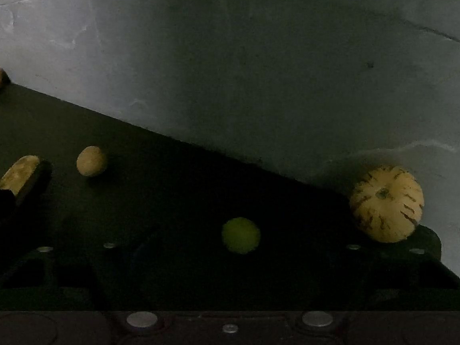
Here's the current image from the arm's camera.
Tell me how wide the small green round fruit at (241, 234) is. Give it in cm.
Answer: 2.5 centimeters
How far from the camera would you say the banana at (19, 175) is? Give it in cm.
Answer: 21.3 centimeters
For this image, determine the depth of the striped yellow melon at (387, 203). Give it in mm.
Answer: 169 millimeters
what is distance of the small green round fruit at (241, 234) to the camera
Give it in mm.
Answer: 185 millimeters
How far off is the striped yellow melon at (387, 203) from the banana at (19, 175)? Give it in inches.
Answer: 11.3 inches
